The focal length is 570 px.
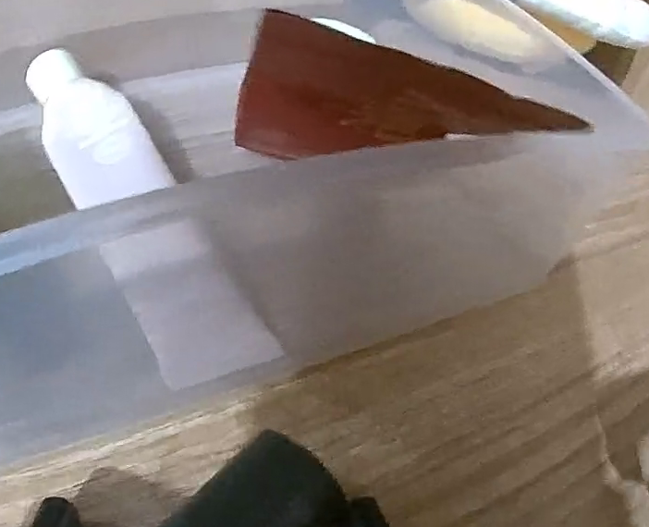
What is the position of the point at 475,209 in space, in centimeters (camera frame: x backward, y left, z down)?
(-11.9, -3.2, -1.2)

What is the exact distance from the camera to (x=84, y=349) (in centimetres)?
9.1

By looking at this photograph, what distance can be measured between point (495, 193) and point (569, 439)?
0.084 meters

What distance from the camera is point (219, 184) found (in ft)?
0.260

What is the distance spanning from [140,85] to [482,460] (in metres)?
0.190

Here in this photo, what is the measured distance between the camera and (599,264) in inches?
8.33

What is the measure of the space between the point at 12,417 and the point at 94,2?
0.161 meters

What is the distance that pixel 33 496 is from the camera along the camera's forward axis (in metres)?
0.111

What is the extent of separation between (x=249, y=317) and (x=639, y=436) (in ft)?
0.452

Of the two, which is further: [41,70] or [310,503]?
[41,70]

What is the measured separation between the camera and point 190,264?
0.087m

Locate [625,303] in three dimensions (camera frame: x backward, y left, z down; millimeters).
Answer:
(-201, -119, 10)

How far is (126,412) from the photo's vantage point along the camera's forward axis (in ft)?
0.397

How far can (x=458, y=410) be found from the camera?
15.2 cm

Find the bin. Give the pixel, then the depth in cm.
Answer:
[64, 287], 7.5 cm

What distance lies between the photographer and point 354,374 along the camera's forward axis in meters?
0.153

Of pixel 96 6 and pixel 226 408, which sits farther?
pixel 96 6
